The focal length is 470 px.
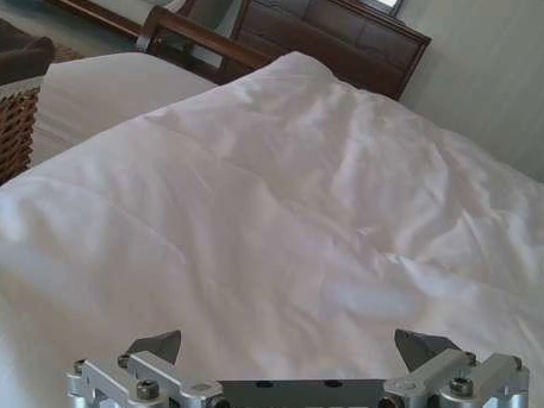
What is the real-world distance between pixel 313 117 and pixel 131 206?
631 millimetres

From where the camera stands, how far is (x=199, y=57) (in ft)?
11.713

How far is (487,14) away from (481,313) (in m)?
3.312

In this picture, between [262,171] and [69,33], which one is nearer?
[262,171]

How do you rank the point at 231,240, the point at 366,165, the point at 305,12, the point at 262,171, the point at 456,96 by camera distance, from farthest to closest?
1. the point at 456,96
2. the point at 305,12
3. the point at 366,165
4. the point at 262,171
5. the point at 231,240

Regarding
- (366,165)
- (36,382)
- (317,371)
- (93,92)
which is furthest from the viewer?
(93,92)

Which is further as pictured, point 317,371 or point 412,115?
point 412,115

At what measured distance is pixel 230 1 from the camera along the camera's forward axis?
329.0cm

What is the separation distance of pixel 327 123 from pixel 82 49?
2.483 meters

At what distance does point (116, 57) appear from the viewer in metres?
1.466

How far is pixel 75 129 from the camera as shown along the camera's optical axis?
2.950ft

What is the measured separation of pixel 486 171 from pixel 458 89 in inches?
96.22

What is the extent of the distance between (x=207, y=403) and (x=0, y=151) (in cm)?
48.8

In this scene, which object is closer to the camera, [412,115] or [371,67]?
[412,115]

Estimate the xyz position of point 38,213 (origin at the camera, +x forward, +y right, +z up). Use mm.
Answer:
(296, -149, -6)

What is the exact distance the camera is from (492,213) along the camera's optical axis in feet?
2.833

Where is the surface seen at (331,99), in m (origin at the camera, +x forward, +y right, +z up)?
(1.189, 0.148, 0.259)

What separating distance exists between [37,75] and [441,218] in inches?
22.19

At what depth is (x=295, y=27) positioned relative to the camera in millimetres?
2987

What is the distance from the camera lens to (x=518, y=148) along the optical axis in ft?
11.342

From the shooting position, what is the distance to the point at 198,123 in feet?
1.898

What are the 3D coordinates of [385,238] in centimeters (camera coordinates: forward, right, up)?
(58.1, 13.9, -4.3)

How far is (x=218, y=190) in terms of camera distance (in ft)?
1.415
